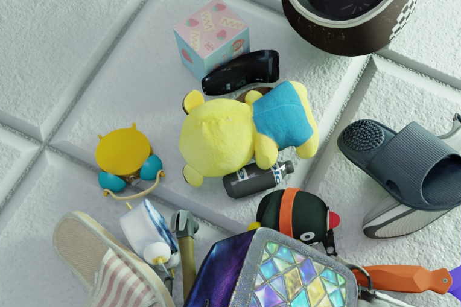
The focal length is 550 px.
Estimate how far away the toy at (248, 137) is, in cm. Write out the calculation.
Endpoints: (178, 145), (312, 111)
True size ≈ 20.6 cm
Size in the image = sqrt((312 - 178)^2 + (145 - 111)^2) = 138 px
Depth = focal length * true size / size in the image = 550 * 20.6 / 138 = 82.1 cm
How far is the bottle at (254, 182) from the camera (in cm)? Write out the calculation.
Endpoints: (224, 187), (293, 166)
True size ≈ 11.2 cm
Size in the image = sqrt((293 - 224)^2 + (187 - 166)^2) = 72 px
Depth = focal length * true size / size in the image = 550 * 11.2 / 72 = 85.6 cm
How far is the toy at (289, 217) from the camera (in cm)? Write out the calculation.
Endpoints: (258, 204), (338, 225)
True size ≈ 12.0 cm
Size in the image = sqrt((338 - 258)^2 + (225 - 204)^2) = 83 px
Depth = focal length * true size / size in the image = 550 * 12.0 / 83 = 79.5 cm
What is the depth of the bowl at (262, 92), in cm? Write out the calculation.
Endpoints: (238, 95), (283, 148)
True size ≈ 11.3 cm
Size in the image = sqrt((283 - 238)^2 + (148 - 95)^2) = 70 px
Depth = focal length * true size / size in the image = 550 * 11.3 / 70 = 88.8 cm
